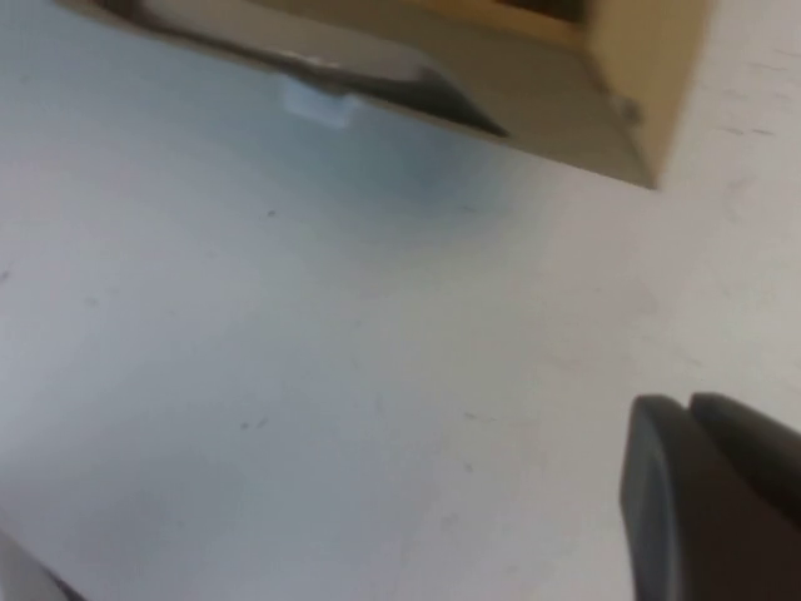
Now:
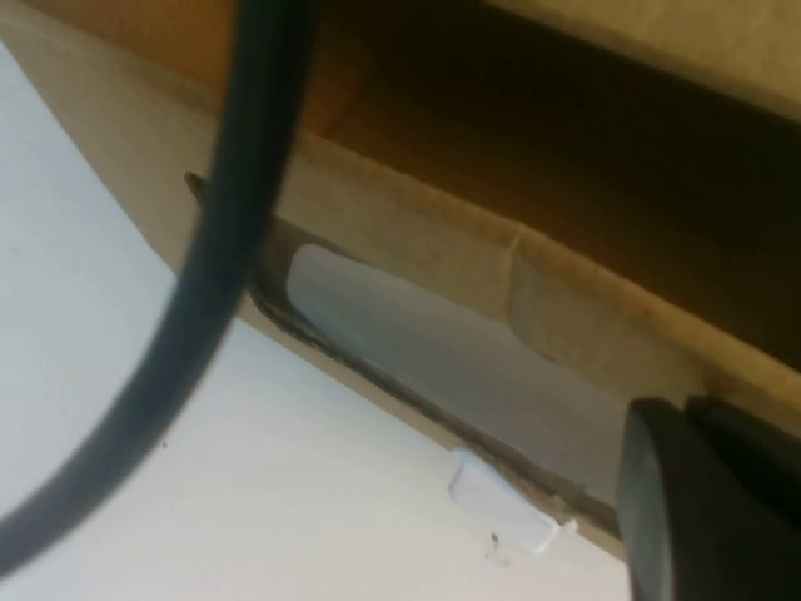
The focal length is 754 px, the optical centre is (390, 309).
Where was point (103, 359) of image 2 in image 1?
out of view
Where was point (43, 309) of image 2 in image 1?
out of view
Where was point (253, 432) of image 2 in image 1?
out of view
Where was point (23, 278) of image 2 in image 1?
out of view
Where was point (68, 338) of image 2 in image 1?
out of view
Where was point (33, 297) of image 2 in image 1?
out of view
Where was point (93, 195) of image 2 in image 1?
out of view
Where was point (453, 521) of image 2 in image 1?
out of view
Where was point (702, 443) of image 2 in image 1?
on the gripper
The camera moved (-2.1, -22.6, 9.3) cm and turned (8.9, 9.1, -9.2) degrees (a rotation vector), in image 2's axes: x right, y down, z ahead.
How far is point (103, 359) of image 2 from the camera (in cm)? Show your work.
Match in image 1: out of view, so can't triangulate
Depth ≈ 45.9 cm
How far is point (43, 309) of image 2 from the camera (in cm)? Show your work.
Match in image 1: out of view, so can't triangulate
Depth ≈ 48.1 cm
